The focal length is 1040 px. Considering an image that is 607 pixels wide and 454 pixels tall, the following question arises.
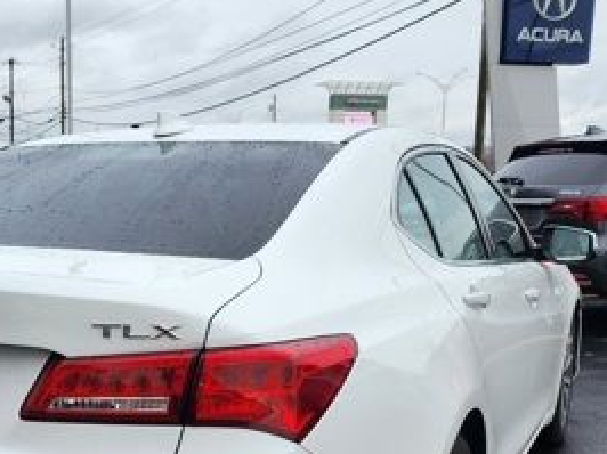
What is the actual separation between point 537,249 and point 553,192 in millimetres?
4895

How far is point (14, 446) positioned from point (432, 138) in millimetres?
2151

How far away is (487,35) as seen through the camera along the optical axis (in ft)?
60.9

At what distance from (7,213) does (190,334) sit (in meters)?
1.02

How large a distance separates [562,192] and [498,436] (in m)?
6.24

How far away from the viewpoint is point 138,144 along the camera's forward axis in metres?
3.34

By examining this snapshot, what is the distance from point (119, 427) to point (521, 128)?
16605mm

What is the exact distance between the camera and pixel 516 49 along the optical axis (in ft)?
59.2

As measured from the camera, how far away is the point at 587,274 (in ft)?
30.5

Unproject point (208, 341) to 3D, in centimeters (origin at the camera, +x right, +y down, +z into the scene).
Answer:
(-19, 22, 205)

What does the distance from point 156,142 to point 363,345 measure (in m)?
1.29

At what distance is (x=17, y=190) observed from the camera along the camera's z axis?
121 inches

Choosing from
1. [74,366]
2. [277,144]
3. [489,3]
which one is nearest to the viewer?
[74,366]

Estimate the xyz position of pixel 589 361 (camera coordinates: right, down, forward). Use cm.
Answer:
(218, 106, 844)

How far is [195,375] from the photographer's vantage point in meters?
2.04

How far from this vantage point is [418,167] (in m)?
3.47

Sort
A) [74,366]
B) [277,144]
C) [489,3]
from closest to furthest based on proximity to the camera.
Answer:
[74,366]
[277,144]
[489,3]

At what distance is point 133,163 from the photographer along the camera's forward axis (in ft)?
10.4

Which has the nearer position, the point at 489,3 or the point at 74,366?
the point at 74,366

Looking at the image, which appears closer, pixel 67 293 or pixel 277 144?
pixel 67 293

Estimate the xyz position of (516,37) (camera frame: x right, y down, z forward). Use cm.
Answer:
(335, -299, 1804)

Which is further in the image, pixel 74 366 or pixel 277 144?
pixel 277 144

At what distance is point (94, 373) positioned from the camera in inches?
80.2
